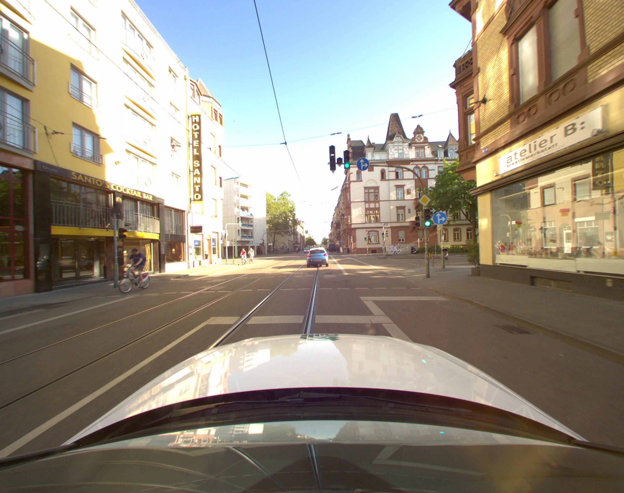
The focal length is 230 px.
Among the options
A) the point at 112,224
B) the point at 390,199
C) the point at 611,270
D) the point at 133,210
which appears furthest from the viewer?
the point at 390,199

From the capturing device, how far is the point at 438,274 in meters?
11.3

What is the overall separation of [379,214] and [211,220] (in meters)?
29.8

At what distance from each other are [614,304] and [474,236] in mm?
5396

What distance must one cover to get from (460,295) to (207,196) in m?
23.9

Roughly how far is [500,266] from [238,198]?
52955 millimetres

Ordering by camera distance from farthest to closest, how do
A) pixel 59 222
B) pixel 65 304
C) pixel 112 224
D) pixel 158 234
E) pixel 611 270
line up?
pixel 158 234 → pixel 112 224 → pixel 59 222 → pixel 65 304 → pixel 611 270

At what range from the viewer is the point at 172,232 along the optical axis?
18.4 m

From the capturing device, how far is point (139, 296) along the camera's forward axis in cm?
864

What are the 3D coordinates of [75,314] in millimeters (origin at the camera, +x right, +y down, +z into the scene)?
(-6361, 1820, 6173)

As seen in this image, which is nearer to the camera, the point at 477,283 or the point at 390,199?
the point at 477,283

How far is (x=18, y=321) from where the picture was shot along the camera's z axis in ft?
19.4

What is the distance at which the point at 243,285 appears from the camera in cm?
1015

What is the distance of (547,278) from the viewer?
6.66 metres

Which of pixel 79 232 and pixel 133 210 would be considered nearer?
pixel 79 232

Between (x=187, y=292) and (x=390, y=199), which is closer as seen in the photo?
(x=187, y=292)

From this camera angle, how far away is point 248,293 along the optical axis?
26.8 feet

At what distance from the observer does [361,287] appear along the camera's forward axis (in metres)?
8.85

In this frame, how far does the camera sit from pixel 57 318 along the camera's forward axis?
5.91m

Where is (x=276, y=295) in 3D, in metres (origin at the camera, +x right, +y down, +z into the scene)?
(-1.28, 1.63, 7.60)

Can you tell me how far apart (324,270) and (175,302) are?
31.3ft

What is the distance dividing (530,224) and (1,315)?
16234 millimetres

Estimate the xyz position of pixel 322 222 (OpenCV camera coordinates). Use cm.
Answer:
(190, -672, 6943)
